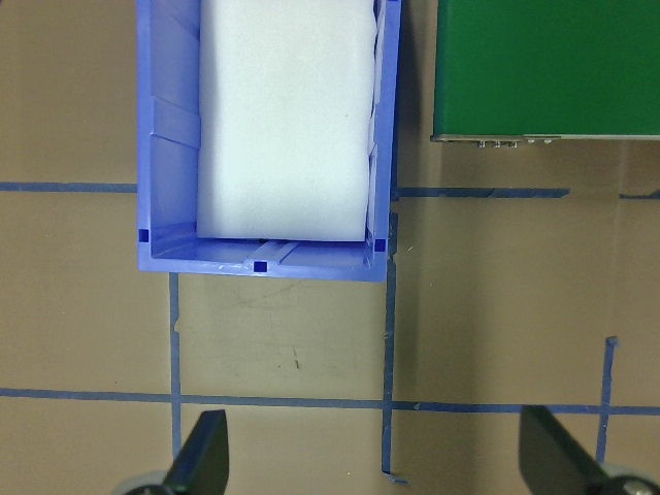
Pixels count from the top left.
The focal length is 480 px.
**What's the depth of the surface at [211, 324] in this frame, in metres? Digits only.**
0.542

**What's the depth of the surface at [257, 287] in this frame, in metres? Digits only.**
0.534

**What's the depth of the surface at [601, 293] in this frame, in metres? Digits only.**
0.515

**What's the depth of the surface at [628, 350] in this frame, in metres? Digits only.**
0.521

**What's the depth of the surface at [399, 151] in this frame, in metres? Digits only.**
0.508

